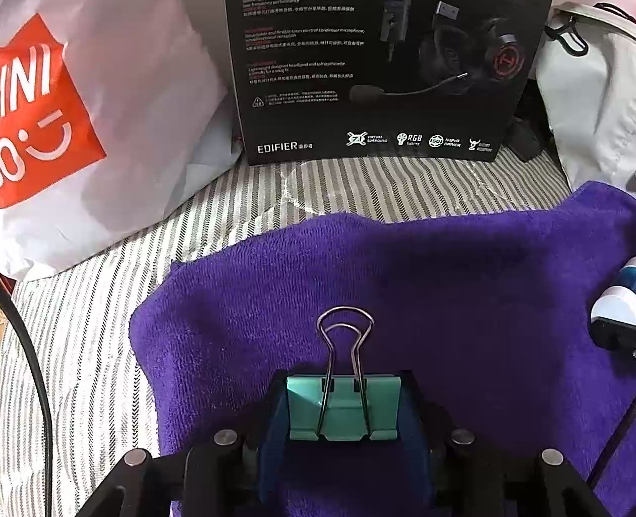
How much is the distance from the surface at [329, 77] to the surface at [436, 516]? Answer in inches. Just the number. Answer: 9.4
By how much does the camera's distance to the surface at [379, 297] exceed its distance to the surface at [436, 516]? Answer in inches. Just the number. Answer: 2.1
I want to know how far the surface at [358, 463] is from the camera. Answer in inches. Just the number. Answer: 4.0
Report the depth value at the surface at [225, 280]. Answer in inches. Just the number. Answer: 4.8
what's the gap in depth from the surface at [147, 319] to the surface at [329, 77]
Answer in inches. Just the number. Answer: 2.4
What's the camera's distance to the surface at [124, 372]? Answer in inches. Just the number. Answer: 5.2
Work out how far the surface at [358, 463] is from the surface at [124, 372]. Answer in inches. Just the number. Answer: 4.9
Estimate the true distance between the surface at [225, 280] and the surface at [147, 319]. Answer in inches. Just the number. Answer: 1.5
